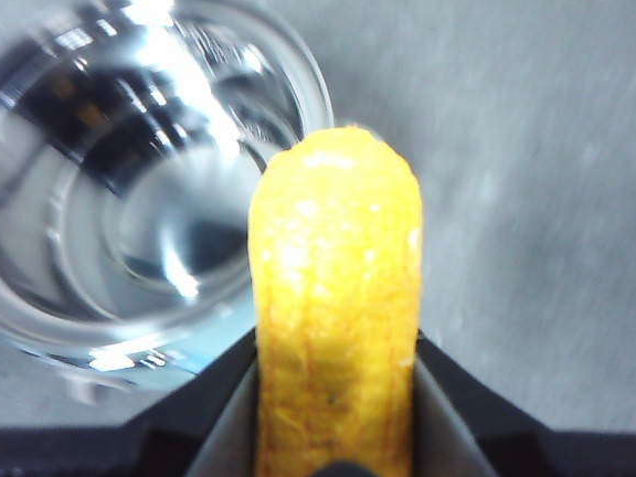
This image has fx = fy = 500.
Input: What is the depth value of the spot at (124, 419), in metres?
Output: 0.370 metres from the camera.
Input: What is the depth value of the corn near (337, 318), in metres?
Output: 0.094 metres from the camera.
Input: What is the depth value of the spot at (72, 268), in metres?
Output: 0.342 metres from the camera.
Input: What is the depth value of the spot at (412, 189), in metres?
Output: 0.104 metres from the camera.
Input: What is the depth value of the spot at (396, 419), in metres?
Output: 0.101 metres from the camera.
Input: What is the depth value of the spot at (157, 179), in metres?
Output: 0.386 metres from the camera.
